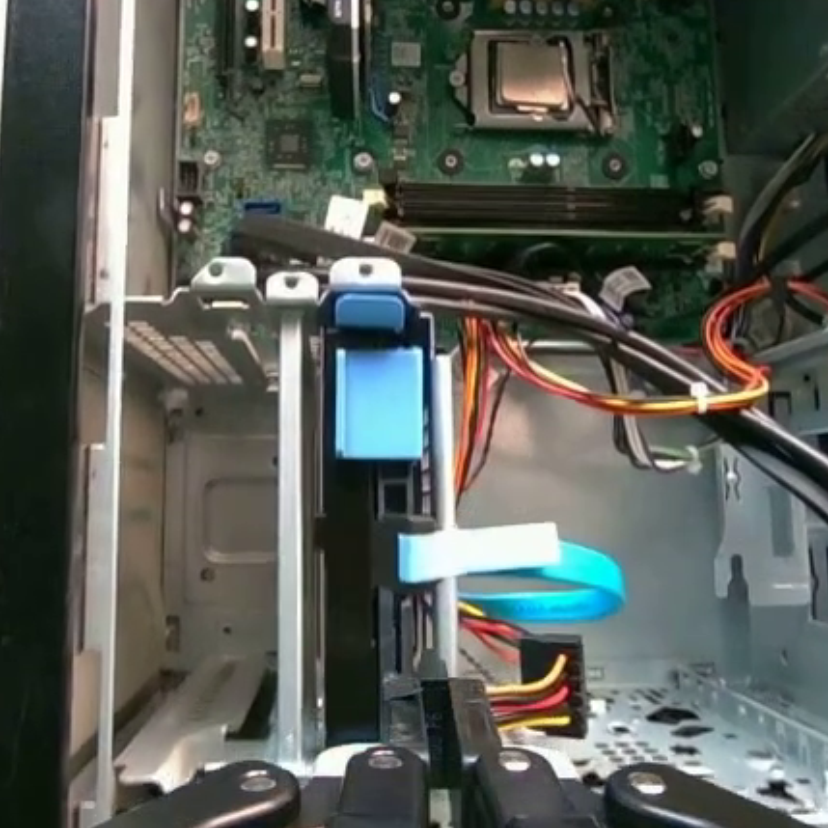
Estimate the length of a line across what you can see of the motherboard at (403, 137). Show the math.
Real span ≈ 25.1 cm
Opposite edges: (178, 137), (718, 137)
Span in pixels = 718 - 178 = 540 px
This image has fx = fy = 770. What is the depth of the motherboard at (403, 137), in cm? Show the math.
Depth = focal length * real span / span in pixels = 770 * 25.1 / 540 = 35.8 cm
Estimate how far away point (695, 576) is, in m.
0.35
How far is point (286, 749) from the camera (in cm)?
18.2
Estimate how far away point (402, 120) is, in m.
0.35
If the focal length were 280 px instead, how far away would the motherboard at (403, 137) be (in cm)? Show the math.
Depth = focal length * real span / span in pixels = 280 * 25.1 / 540 = 13.0 cm
